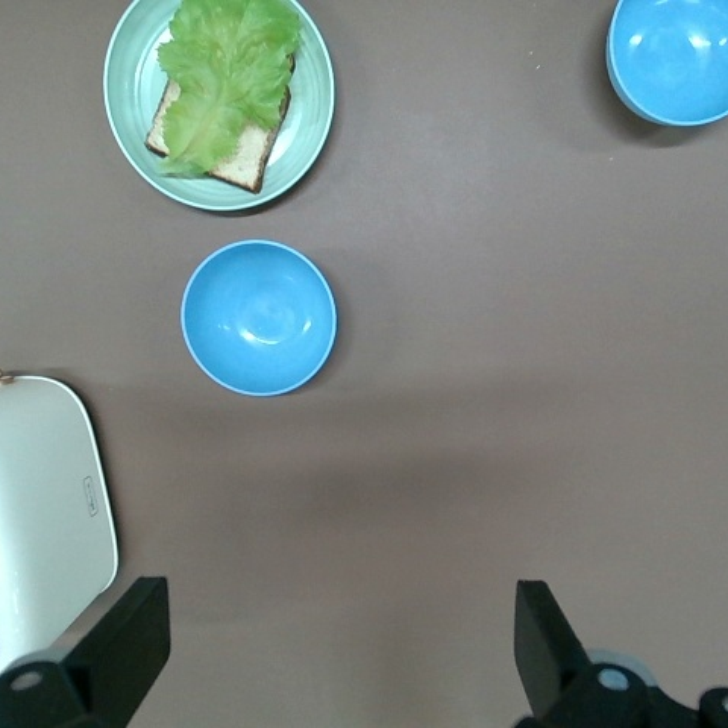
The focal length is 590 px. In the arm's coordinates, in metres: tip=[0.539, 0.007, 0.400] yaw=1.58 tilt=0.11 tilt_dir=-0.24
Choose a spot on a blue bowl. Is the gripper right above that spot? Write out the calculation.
Blue bowl: pixel (258, 304)
Where the gripper would land: (383, 350)
Gap right in the image ≈ -0.116 m
Gap up in the image ≈ 0.048 m
Image right, in the arm's axes = (cos(yaw), sin(yaw)) = (cos(1.58), sin(1.58)) = (-0.009, 1.000)
Image up, in the arm's axes = (-sin(yaw), cos(yaw)) = (-1.000, -0.009)
Move = gap right × image right + gap up × image up = -0.116 × (-0.009, 1.000) + 0.048 × (-1.000, -0.009) = (-0.047, -0.116) m
Goal = tip + move = (0.539, 0.007) + (-0.047, -0.116) = (0.492, -0.109) m
Length of the move = √((-0.047)² + (-0.116)²) = 0.125 m
Lined up (within 0.02 m)? 0.125 ≥ 0.02, so no
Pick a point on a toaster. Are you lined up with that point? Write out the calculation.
Toaster: pixel (2, 504)
Where the gripper would land: (383, 350)
Gap right in the image ≈ -0.282 m
Gap up in the image ≈ -0.084 m
Image right, in the arm's axes = (cos(yaw), sin(yaw)) = (cos(1.58), sin(1.58)) = (-0.009, 1.000)
Image up, in the arm's axes = (-sin(yaw), cos(yaw)) = (-1.000, -0.009)
Move = gap right × image right + gap up × image up = -0.282 × (-0.009, 1.000) + (-0.084) × (-1.000, -0.009) = (0.087, -0.281) m
Goal = tip + move = (0.539, 0.007) + (0.087, -0.281) = (0.626, -0.274) m
Length of the move = √(0.087² + (-0.281)²) = 0.294 m
Lined up (within 0.02 m)? 0.294 ≥ 0.02, so no
